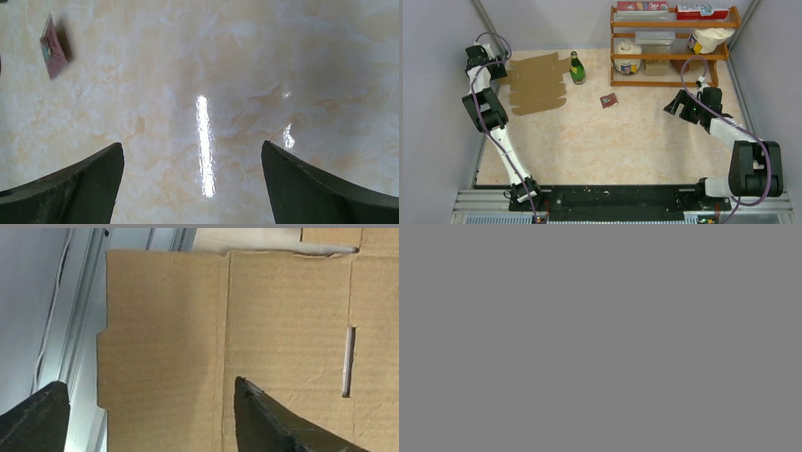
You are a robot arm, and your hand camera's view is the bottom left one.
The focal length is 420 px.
### Which way is the sheet @ 279,359, left or right of the gripper jaws? Return JSON.
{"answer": "right"}

### I need the approach-axis distance from the fingertips to the sheet @ 279,359. Use m. Return JSON.
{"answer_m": 0.023}

